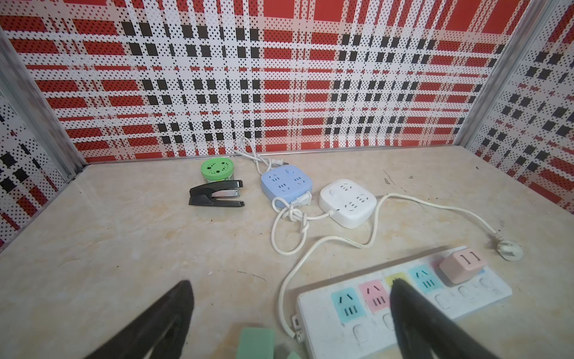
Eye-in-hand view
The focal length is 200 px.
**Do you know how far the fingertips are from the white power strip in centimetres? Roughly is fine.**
22 cm

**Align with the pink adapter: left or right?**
right

